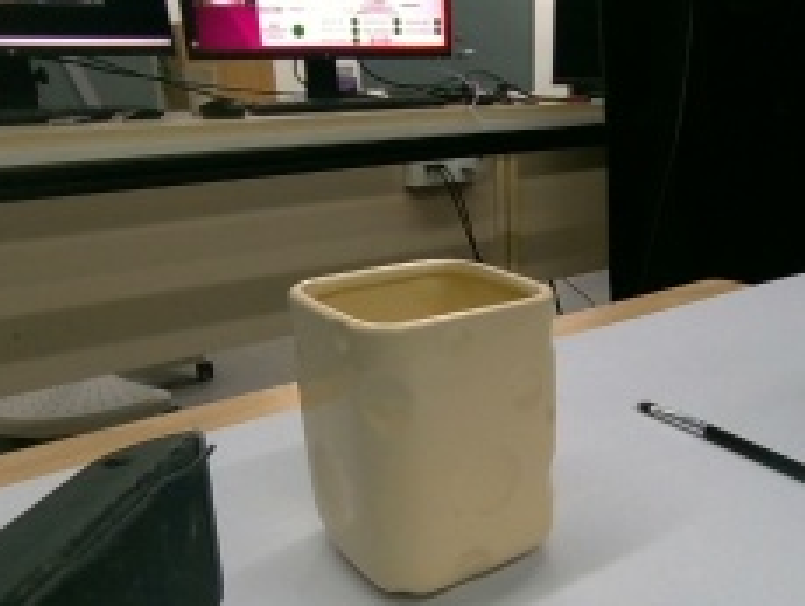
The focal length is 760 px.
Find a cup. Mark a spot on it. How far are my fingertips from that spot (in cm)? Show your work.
Where the fingertips would meet: at (567, 457), depth ≈ 11.2 cm
Cup: at (421, 334), depth ≈ 24.1 cm
Forward = object depth − fingertip depth = 24.1 − 11.2 = 12.9 cm
Right of the fingertips ≈ -3.4 cm
Down from the fingertips ≈ -3.1 cm
Straight-line distance = √(forward² + right² + down²) = √(12.9² + (-3.4)² + (-3.1)²) = 13.7 cm
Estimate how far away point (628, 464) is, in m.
0.38
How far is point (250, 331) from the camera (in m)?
1.54
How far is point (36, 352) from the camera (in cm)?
132.3
